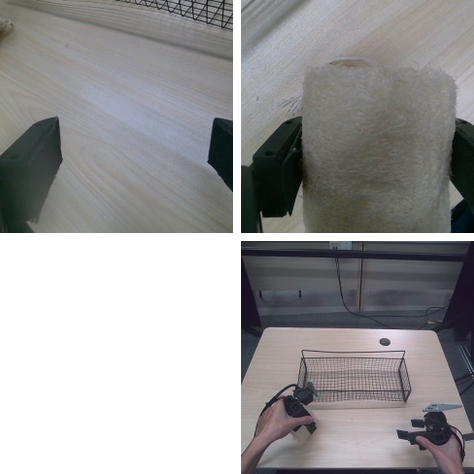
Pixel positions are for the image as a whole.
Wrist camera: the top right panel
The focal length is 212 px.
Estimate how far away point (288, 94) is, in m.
0.126
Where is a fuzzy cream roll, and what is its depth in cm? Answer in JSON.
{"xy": [379, 149], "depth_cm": 6.9}
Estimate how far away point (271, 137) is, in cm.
8.0
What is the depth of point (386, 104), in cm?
6.6
